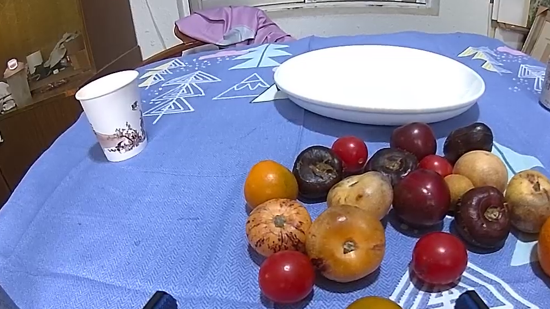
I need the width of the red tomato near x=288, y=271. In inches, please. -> 1.1
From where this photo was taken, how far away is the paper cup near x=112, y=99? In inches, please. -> 10.9
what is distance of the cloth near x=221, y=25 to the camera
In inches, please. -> 41.7
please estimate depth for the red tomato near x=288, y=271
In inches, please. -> 6.8
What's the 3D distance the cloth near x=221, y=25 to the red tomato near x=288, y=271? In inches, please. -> 45.6
